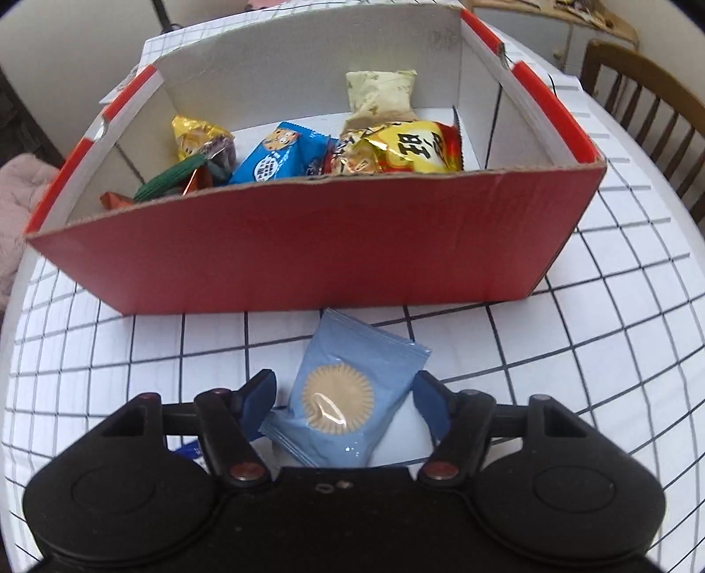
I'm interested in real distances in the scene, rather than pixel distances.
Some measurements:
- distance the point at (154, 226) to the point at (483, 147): 0.220 m
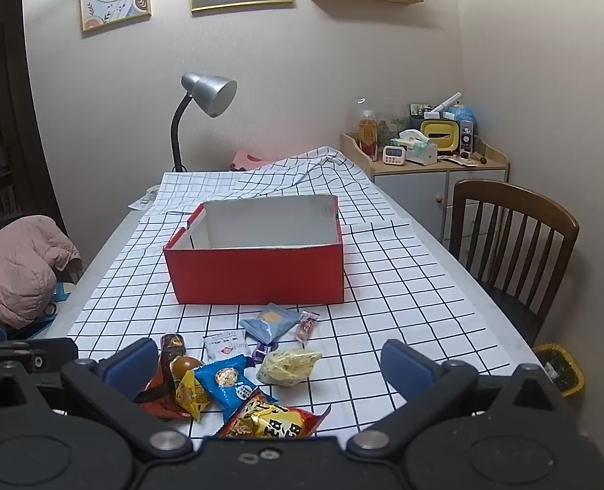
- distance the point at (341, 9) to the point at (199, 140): 0.791 m
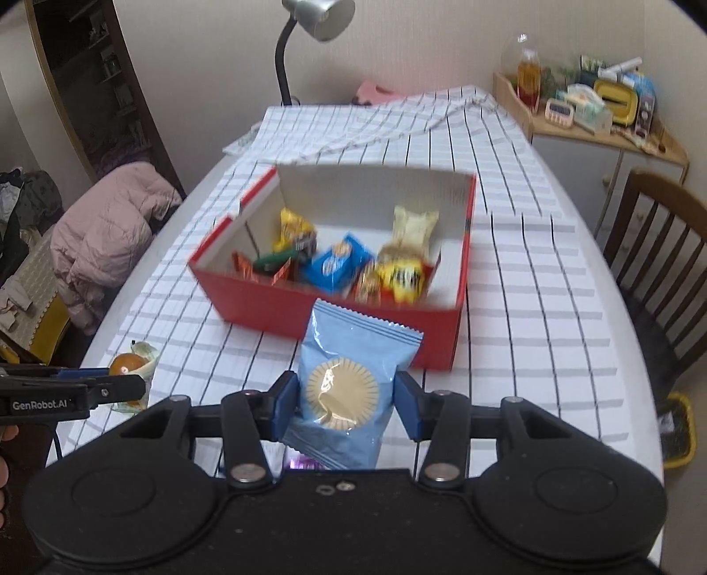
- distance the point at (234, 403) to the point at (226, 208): 0.586 m
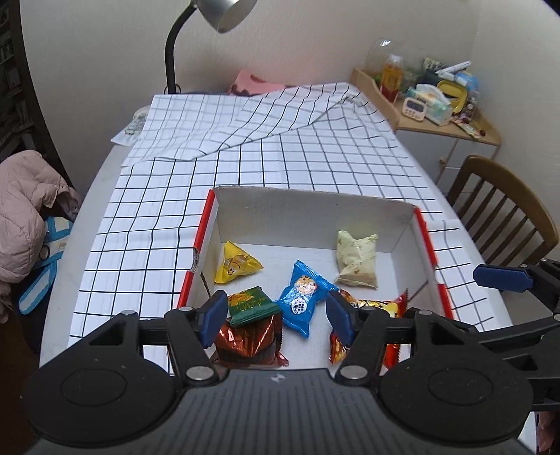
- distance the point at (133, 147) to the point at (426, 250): 0.665 m
